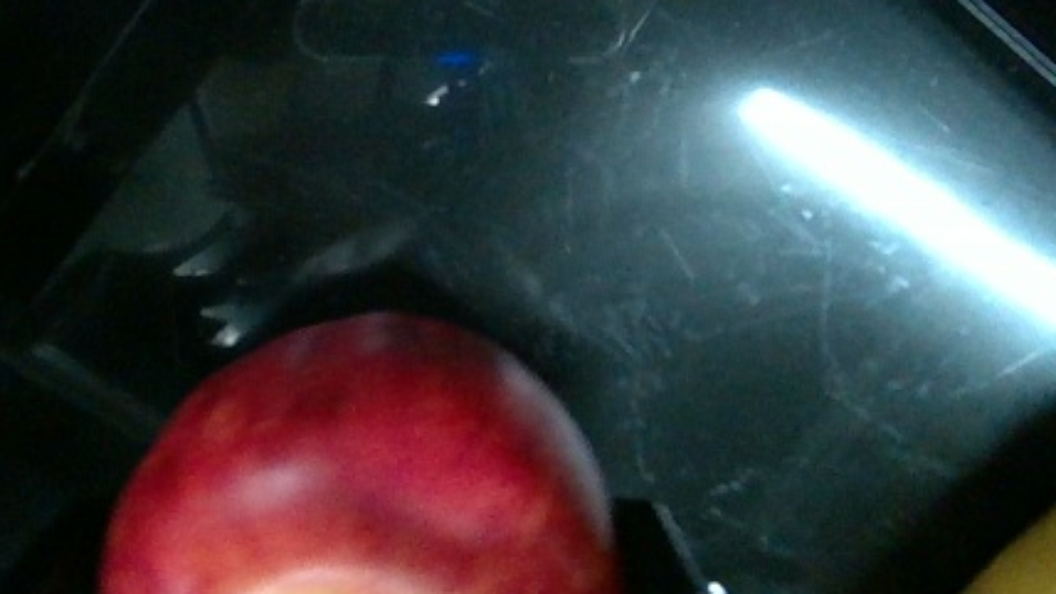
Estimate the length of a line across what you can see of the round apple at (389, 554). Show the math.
Real size ~ 6.7 cm
Edges: (104, 554), (613, 554)
Size in pixels = 613 - 104 = 509 px
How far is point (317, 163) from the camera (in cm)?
16.7
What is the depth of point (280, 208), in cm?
16.8
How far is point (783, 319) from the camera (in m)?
0.167
